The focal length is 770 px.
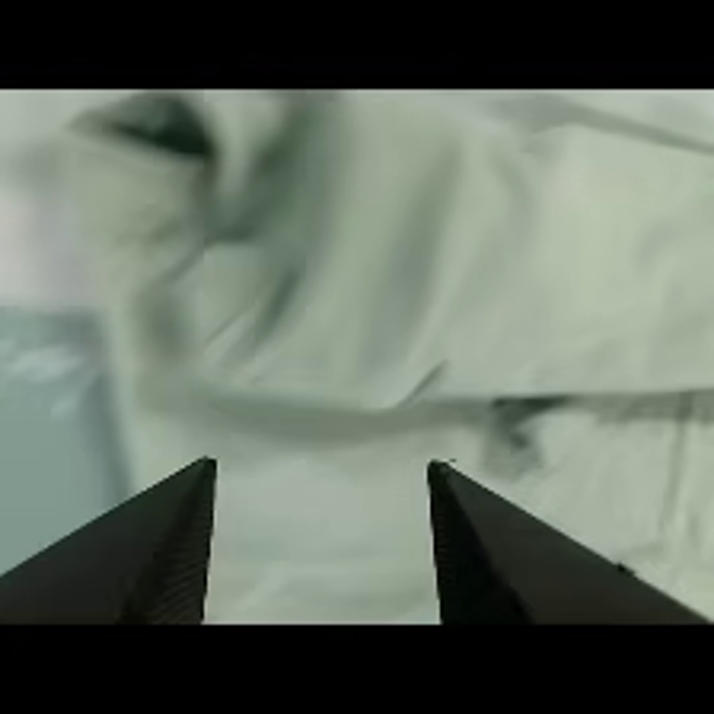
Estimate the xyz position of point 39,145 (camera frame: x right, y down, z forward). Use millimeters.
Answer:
(-90, -69, 235)

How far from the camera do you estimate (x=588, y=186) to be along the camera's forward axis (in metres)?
0.353

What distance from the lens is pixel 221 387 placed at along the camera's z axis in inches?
11.02

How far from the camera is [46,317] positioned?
0.243 metres

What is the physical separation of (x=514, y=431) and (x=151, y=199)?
0.200 meters

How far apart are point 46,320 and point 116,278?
0.026m

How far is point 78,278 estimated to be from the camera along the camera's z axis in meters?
0.247

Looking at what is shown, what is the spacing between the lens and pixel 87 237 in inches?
9.68

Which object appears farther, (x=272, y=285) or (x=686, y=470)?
(x=686, y=470)

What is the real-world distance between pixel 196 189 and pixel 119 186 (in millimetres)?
26

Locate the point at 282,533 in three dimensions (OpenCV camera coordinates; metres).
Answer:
(-0.020, 0.065, 0.302)

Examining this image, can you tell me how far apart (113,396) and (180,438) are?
29 mm

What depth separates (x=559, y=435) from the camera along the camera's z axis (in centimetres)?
37.9

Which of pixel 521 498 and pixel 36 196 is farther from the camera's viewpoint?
pixel 521 498

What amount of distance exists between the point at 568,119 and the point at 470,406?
138 millimetres

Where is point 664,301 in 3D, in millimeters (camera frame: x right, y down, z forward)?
(171, -35, 394)

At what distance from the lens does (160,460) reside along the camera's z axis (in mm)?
271

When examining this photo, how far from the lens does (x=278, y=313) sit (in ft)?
0.925

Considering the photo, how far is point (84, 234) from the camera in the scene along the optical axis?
24.5 cm

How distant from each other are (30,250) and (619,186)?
26.8 centimetres
